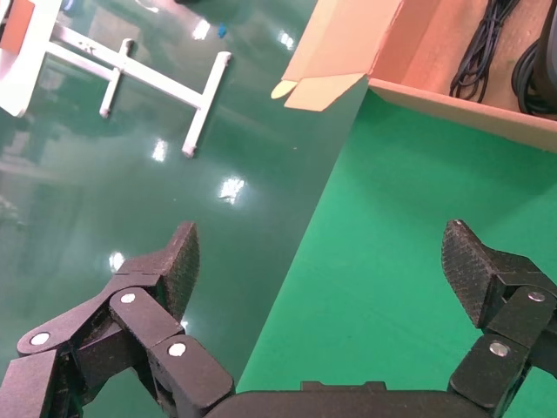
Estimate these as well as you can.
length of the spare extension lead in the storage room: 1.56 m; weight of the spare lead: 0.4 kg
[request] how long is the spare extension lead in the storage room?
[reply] the spare extension lead is 1.56 m long.
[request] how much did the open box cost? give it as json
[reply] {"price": null, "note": "can't tell from the photo"}
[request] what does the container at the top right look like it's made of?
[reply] cardboard
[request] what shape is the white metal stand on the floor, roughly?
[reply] it's a long straight bar with shorter crossbars, a bit like a t at one end.
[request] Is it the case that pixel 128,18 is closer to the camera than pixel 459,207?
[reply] Nope.
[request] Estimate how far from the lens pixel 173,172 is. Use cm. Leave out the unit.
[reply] 154.9
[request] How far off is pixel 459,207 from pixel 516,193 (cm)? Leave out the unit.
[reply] 4.5
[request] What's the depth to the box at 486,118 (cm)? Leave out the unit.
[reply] 28.9
